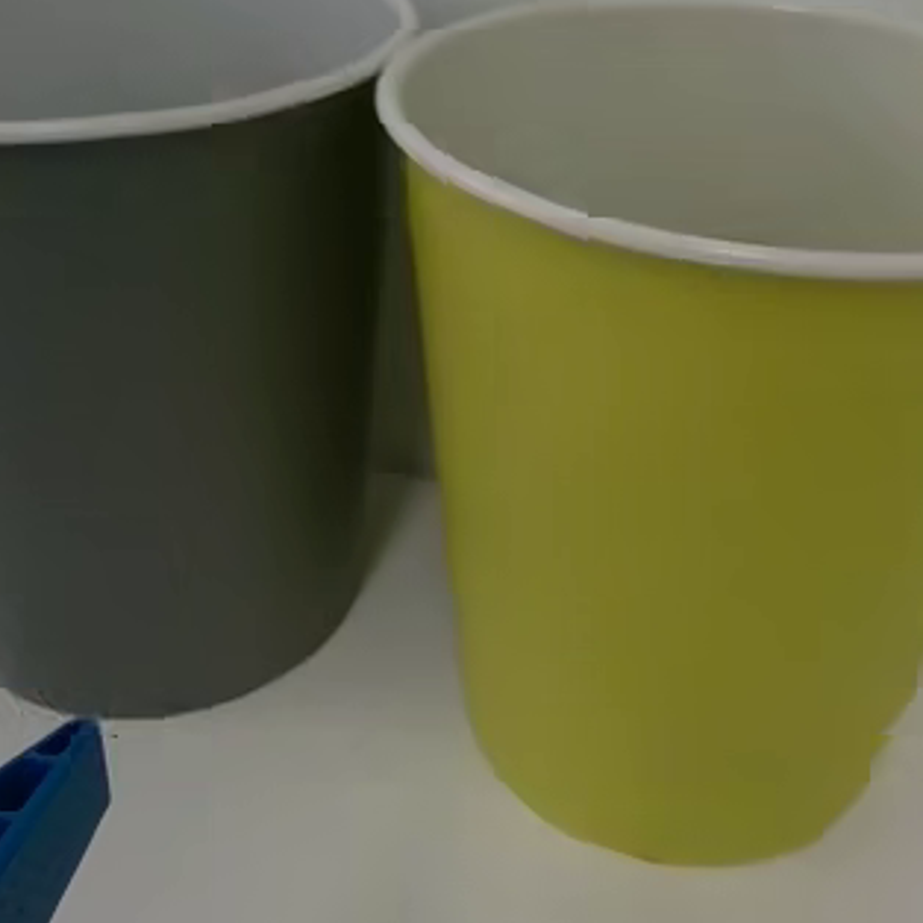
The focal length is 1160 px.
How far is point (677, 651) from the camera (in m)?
0.31
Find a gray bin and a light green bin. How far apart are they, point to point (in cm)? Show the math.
Gray bin: pixel (116, 351), depth ≈ 31.6 cm
Light green bin: pixel (748, 495), depth ≈ 27.2 cm
Difference in the image plane ≈ 16.8 cm
Depth difference = 31.6 - 27.2 = 4.4 cm
Distance = √(difference in the image plane² + depth difference²) = √(16.8² + 4.4²) = 17.4 cm
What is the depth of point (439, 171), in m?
0.26
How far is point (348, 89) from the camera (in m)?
0.32
